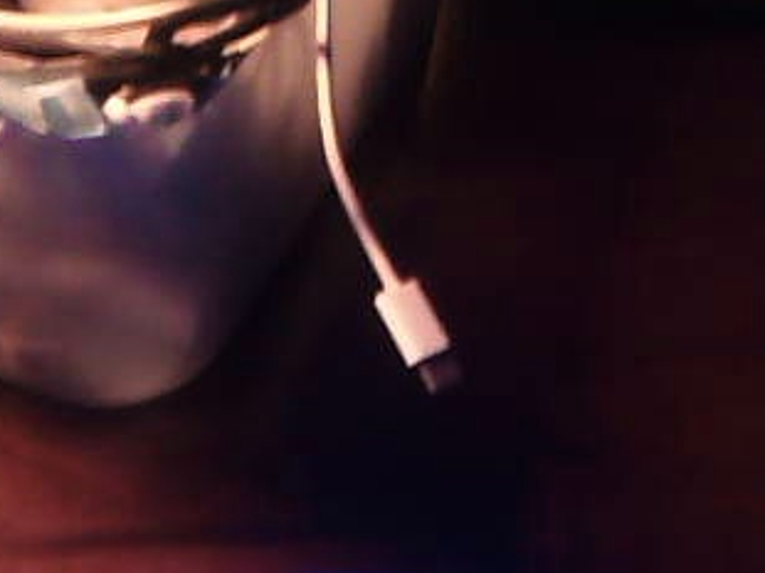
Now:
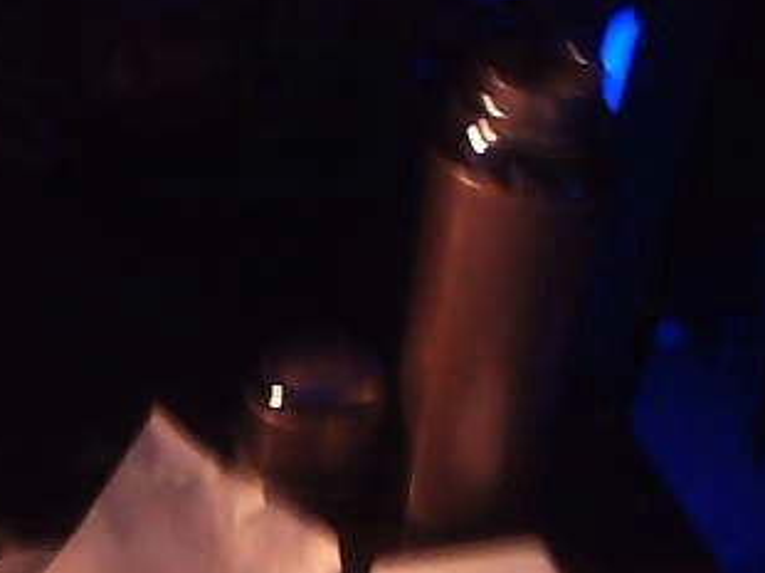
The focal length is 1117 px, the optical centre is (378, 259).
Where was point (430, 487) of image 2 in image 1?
out of view
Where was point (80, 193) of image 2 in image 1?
out of view
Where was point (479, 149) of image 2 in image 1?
out of view
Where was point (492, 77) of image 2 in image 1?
out of view
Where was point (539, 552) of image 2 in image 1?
out of view
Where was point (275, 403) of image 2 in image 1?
out of view
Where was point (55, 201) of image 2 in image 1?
out of view
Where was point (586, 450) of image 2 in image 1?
out of view
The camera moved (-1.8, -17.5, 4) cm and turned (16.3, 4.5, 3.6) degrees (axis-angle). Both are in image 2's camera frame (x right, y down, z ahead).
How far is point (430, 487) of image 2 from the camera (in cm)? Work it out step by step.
In image 1: out of view, so can't triangulate
Depth by eye ≈ 48.8 cm
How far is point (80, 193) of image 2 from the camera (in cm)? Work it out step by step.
In image 1: out of view, so can't triangulate
Depth by eye ≈ 71.1 cm
